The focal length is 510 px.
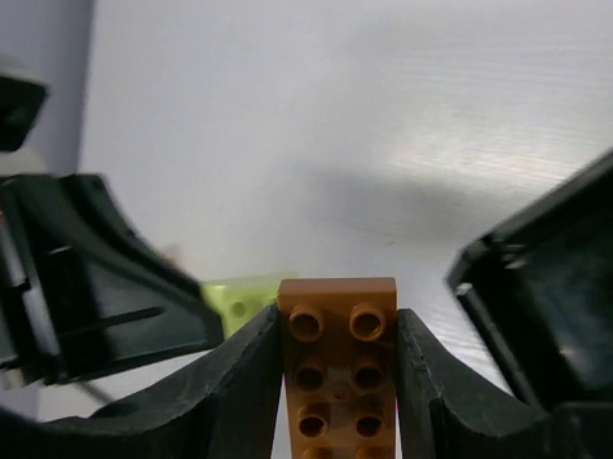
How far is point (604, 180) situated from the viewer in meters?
0.28

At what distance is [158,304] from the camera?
0.24 meters

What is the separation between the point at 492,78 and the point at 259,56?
0.23 m

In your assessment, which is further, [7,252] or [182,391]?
[7,252]

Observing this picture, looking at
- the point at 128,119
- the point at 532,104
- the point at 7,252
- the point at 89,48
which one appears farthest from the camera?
the point at 89,48

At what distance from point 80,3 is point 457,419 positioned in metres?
0.75

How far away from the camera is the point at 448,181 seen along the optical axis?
1.194 feet

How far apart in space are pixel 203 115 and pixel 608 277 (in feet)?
1.30

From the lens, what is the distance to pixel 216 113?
515 millimetres

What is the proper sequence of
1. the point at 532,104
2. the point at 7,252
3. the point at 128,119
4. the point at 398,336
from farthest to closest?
the point at 128,119 > the point at 532,104 > the point at 7,252 > the point at 398,336

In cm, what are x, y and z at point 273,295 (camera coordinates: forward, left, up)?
(22.7, 1.4, -2.9)

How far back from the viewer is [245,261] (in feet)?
1.60

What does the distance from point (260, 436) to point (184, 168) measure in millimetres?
461

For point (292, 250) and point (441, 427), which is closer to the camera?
point (441, 427)

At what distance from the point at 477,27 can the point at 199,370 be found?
1.105 feet

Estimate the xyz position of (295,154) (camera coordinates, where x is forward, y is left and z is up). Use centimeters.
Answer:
(45.2, 0.9, 6.5)

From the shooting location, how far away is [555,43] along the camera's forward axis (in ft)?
1.05

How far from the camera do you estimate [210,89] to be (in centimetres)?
52.2

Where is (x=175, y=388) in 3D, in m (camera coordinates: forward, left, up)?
(0.088, 0.022, -0.027)

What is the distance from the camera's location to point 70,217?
25.5 centimetres

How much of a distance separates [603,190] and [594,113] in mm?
51

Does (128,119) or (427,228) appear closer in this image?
(427,228)

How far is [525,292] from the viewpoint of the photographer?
0.33 meters
